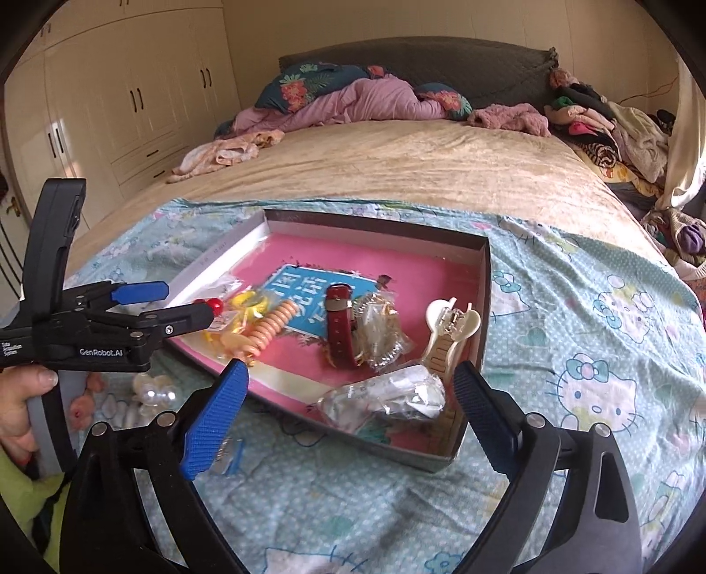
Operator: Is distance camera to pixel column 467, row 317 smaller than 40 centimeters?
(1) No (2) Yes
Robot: (2)
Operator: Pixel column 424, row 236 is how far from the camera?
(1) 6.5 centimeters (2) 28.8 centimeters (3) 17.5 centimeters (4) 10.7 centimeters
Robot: (2)
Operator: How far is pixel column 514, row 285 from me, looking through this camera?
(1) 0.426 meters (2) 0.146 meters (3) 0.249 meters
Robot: (3)
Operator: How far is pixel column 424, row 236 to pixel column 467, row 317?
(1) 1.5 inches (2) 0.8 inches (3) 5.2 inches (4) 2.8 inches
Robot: (3)
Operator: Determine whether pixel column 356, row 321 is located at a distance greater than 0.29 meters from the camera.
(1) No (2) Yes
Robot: (1)
